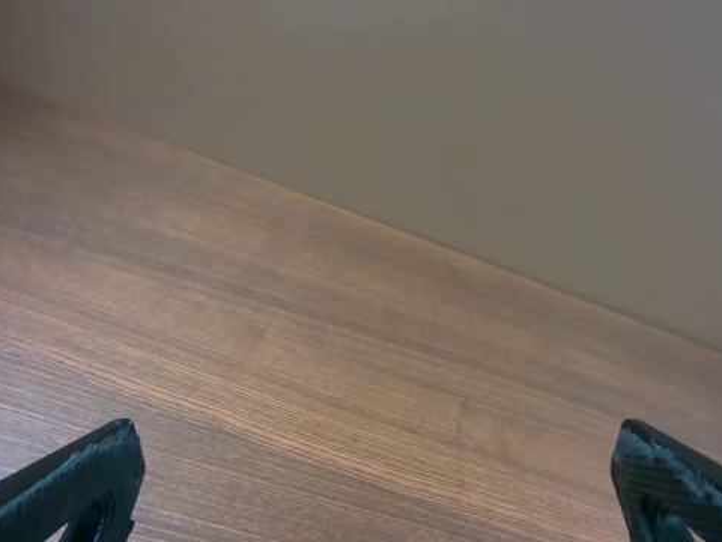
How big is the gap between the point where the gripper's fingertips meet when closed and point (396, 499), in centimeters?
22.1

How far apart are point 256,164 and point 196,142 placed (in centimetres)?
7.9

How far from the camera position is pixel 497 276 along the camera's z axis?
60.6 centimetres

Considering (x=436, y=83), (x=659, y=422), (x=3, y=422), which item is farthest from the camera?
(x=436, y=83)

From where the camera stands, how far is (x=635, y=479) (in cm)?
8.5

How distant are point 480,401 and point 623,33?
0.392 metres

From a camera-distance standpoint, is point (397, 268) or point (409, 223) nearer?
point (397, 268)

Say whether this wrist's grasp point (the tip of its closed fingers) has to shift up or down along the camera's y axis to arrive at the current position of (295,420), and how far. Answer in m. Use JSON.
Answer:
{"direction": "down", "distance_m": 0.062}

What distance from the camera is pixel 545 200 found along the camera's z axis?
58.1 centimetres

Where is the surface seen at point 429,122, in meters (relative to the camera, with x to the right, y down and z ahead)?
(0.079, -0.170, 0.556)

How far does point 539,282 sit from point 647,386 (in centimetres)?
18.5

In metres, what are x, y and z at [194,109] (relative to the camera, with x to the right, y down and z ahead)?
(-0.198, -0.193, 0.591)

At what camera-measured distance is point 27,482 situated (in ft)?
0.228

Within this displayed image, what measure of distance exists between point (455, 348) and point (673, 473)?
0.374 metres

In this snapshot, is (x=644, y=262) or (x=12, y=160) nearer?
(x=12, y=160)

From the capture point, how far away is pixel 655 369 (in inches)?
21.09

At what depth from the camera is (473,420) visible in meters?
0.369

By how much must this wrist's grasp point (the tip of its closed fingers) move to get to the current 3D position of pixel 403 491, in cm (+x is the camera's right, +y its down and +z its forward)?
(2.3, 10.1, 20.1)

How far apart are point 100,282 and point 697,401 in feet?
1.933

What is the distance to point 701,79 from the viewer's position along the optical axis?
1.595 ft

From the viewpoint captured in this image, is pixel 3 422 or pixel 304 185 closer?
pixel 3 422

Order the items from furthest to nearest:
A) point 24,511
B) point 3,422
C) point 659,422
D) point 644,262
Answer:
point 644,262
point 659,422
point 3,422
point 24,511

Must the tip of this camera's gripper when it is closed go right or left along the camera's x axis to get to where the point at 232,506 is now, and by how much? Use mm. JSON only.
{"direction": "left", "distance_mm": 70}

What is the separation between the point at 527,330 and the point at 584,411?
0.365 ft

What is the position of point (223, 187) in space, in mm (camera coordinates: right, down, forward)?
(-157, -95, 565)

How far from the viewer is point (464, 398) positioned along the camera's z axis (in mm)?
388

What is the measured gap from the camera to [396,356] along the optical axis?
40.8cm
